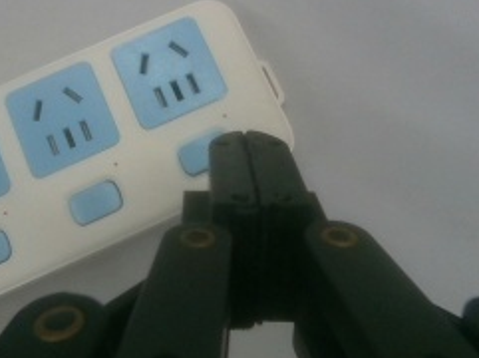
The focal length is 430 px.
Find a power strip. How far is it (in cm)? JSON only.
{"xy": [52, 166], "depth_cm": 15.3}
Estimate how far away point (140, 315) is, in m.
0.056
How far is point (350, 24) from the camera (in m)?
0.193
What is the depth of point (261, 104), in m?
0.157
